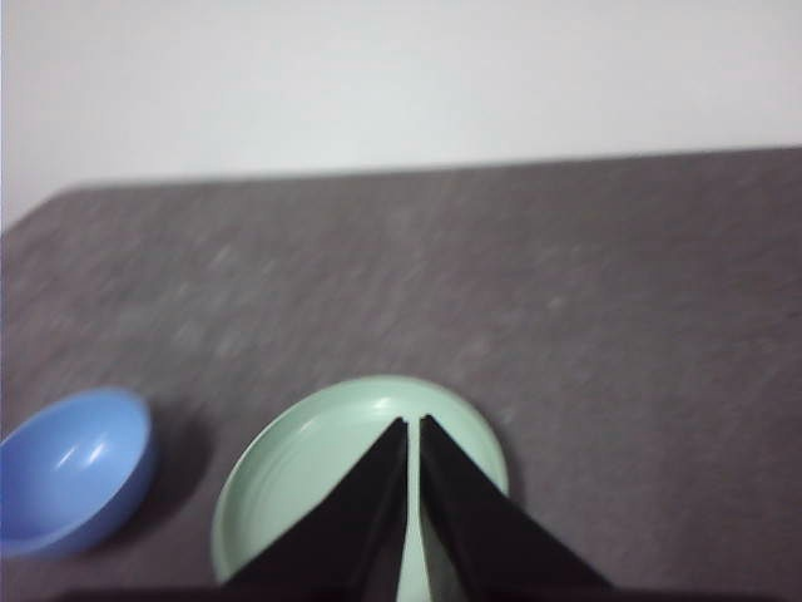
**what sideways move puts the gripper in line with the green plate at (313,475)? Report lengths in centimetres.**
Left 7 centimetres.

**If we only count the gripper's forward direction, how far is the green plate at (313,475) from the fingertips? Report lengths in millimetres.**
244 millimetres.

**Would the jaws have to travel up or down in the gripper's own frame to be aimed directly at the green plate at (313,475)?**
Down.

